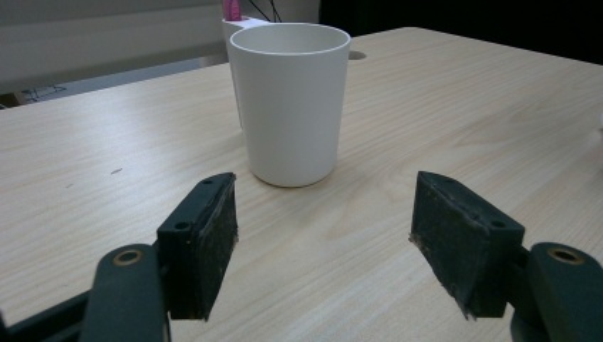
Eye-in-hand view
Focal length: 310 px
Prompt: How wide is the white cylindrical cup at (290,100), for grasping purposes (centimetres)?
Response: 7.0 cm

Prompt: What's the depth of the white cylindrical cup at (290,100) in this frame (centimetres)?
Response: 18.1 cm

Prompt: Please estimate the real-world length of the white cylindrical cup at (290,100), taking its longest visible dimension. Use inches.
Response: 4.6 in

